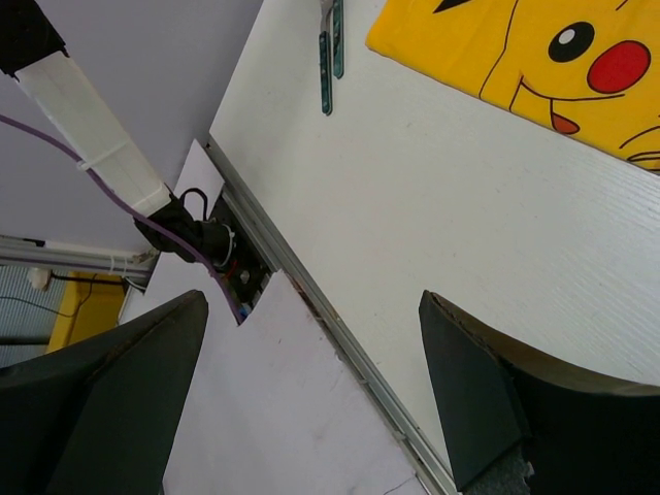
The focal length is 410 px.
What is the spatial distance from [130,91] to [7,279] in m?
3.127

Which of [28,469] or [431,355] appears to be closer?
[28,469]

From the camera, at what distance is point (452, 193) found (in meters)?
0.356

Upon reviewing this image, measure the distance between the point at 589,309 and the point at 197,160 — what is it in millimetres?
701

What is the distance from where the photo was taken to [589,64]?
28.5cm

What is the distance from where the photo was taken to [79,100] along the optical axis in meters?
0.411

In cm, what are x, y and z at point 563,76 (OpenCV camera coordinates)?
(17.3, -13.1, 29.7)

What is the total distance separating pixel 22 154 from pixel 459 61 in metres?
0.717

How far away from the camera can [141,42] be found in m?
0.675

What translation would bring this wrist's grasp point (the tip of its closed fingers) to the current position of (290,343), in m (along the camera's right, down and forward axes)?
(-0.042, 0.093, 0.341)

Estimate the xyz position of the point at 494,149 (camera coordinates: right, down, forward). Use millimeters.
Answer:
(135, -86, 331)

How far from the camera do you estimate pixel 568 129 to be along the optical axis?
0.288m

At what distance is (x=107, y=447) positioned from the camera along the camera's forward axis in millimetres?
83

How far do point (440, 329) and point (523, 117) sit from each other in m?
0.260

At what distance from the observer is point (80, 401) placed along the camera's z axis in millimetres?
74

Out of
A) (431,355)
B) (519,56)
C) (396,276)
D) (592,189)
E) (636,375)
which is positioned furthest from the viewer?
(396,276)

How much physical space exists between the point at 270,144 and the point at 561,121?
0.403 m

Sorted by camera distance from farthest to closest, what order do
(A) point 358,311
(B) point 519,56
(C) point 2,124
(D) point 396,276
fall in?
(C) point 2,124
(A) point 358,311
(D) point 396,276
(B) point 519,56

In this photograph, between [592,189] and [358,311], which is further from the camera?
[358,311]

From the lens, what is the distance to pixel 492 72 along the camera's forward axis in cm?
34.1

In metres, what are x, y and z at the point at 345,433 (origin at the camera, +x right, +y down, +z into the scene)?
(0.016, 0.180, 0.403)

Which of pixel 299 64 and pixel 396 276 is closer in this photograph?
pixel 396 276

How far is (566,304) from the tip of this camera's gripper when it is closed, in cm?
21.1

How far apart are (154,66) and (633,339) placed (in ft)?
2.545

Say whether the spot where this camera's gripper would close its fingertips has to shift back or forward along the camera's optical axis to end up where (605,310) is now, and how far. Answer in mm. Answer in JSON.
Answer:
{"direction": "forward", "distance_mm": 109}

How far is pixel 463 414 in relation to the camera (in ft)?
0.338

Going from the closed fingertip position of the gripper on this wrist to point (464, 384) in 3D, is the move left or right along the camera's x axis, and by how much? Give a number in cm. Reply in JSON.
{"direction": "right", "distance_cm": 4.0}
